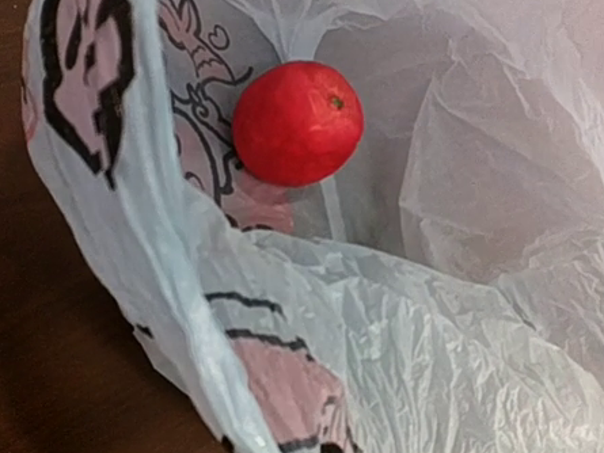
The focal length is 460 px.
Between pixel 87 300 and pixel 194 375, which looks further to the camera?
pixel 87 300

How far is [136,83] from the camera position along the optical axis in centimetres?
6.3

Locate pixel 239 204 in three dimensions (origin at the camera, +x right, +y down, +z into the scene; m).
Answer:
(-0.037, -0.013, 0.269)

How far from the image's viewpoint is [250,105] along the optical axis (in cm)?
25.4

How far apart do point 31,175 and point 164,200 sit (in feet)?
0.62

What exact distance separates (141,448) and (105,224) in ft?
0.55

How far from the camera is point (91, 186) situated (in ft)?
0.23

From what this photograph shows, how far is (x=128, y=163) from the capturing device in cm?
6.5

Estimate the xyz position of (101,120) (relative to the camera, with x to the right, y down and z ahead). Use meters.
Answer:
(-0.032, -0.017, 0.066)

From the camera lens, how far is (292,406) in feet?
0.27

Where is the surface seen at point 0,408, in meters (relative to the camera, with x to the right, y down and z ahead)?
(-0.135, 0.081, 0.163)

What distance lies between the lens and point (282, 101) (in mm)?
242

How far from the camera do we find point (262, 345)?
91mm

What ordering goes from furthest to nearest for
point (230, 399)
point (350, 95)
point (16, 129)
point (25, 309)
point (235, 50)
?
point (235, 50)
point (350, 95)
point (16, 129)
point (25, 309)
point (230, 399)

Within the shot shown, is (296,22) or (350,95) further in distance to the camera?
(296,22)

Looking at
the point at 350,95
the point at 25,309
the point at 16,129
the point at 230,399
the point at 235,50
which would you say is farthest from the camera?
the point at 235,50

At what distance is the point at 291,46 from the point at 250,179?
0.13 meters

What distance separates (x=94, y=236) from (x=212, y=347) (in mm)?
27

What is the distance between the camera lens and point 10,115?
21.4 centimetres

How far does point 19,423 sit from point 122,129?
0.18 metres

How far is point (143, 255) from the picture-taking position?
6.5 centimetres

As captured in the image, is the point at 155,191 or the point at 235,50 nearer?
the point at 155,191
